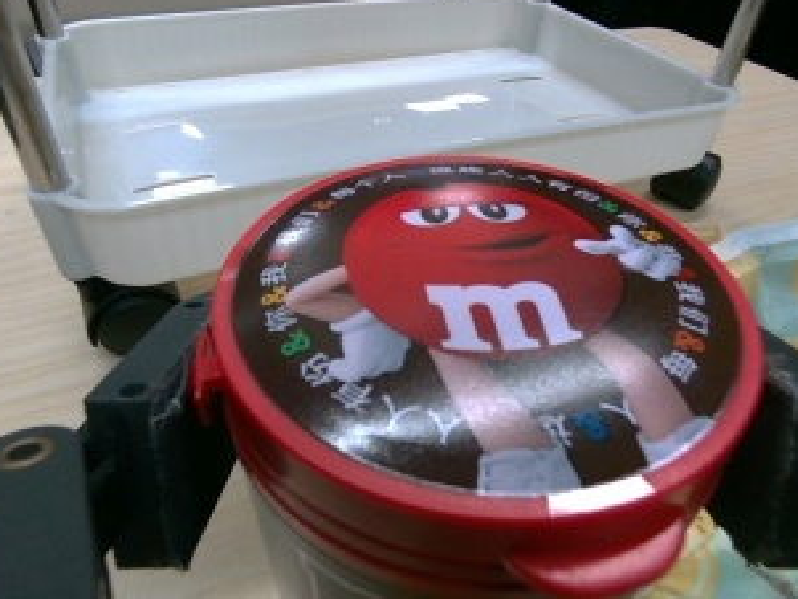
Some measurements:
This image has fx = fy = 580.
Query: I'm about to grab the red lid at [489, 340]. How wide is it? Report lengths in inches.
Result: 2.4
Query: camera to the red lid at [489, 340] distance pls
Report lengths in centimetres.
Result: 6.8
